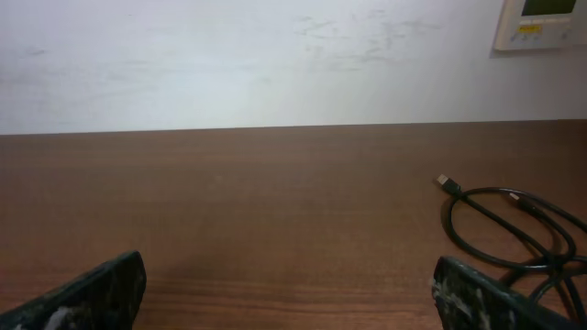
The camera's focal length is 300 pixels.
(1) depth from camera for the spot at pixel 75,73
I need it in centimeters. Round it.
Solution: The depth is 60 centimeters.
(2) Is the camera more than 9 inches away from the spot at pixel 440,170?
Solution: yes
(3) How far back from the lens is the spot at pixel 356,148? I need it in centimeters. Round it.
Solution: Roughly 53 centimeters from the viewpoint.
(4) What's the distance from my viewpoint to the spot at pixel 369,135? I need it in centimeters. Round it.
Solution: That's 58 centimeters.
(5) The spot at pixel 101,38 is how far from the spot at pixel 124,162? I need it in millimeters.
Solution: About 250 millimeters apart.
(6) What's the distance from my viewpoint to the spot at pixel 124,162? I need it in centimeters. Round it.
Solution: Roughly 53 centimeters.
